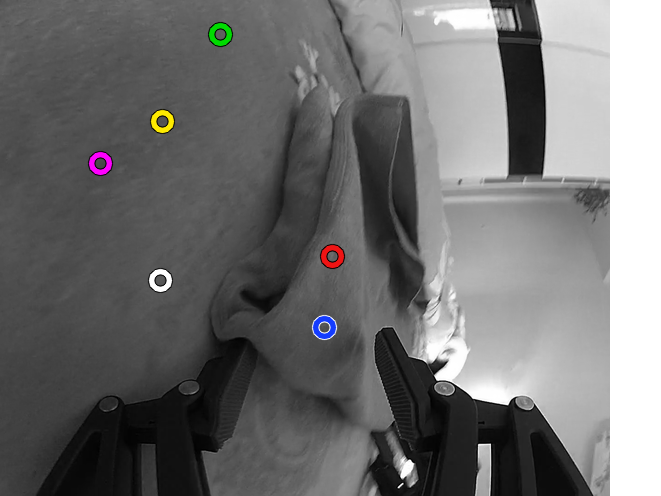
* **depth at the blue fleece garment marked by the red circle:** 12.2 centimeters
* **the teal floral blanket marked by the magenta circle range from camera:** 6.8 centimeters
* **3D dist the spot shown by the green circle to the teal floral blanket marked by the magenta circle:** 9.6 centimeters
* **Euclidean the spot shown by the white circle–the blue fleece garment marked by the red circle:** 7.0 centimeters
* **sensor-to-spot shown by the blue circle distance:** 12.3 centimeters
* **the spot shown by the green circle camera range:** 11.1 centimeters
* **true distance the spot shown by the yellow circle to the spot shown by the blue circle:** 10.8 centimeters
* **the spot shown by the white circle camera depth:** 8.7 centimeters
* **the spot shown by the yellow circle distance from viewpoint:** 8.8 centimeters
